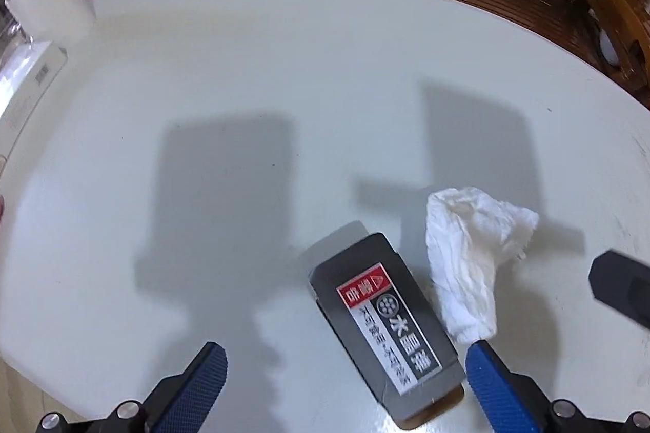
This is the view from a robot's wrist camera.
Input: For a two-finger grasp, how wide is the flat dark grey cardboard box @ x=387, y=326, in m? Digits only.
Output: 0.052
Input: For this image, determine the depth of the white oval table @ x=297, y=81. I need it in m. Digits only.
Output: 0.211
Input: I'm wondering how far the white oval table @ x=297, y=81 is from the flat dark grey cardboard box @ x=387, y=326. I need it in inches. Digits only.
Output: 7.3
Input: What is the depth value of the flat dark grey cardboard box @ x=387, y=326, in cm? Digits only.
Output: 16.4
